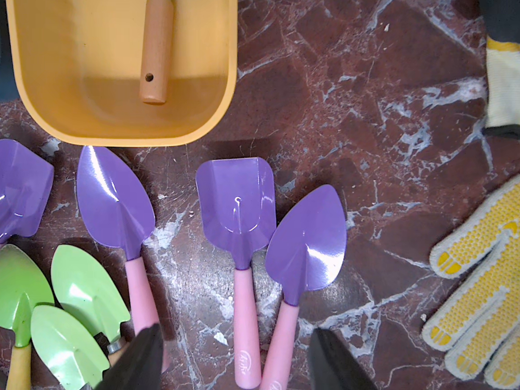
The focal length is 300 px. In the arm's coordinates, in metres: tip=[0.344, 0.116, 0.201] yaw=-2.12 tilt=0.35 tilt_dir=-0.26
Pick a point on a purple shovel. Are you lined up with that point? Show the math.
Purple shovel: at (233, 183)
Where the gripper would land: (256, 201)
Gap right in the image: about -0.021 m
Gap up in the image: about 0.015 m
Image right, in the arm's axes = (cos(yaw), sin(yaw)) = (cos(-2.12), sin(-2.12)) = (-0.522, -0.853)
Image up, in the arm's axes = (-sin(yaw), cos(yaw)) = (0.853, -0.522)
Move = gap right * image right + gap up * image up = -0.021 * (-0.522, -0.853) + 0.015 * (0.853, -0.522) = (0.024, 0.010) m
Target = tip + move = (0.344, 0.116) + (0.024, 0.010) = (0.368, 0.126) m
Length of the move = sqrt(0.024^2 + 0.010^2) = 0.026 m
Lined up (within 0.02 m)? 0.026 >= 0.02, so no
